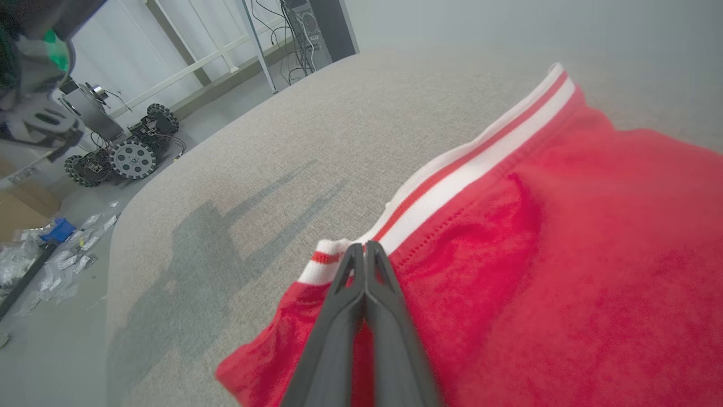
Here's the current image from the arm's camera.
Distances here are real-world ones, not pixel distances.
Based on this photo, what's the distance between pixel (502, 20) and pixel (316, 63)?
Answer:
I'd say 111.2 centimeters.
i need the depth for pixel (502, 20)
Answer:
The depth is 51.9 centimeters.
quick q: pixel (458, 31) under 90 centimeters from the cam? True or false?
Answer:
True.
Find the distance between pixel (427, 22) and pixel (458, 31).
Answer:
Around 8.4 centimeters, point to point.
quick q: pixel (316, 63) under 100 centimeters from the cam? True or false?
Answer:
False.
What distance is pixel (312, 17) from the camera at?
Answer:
It's 125.3 centimeters away.
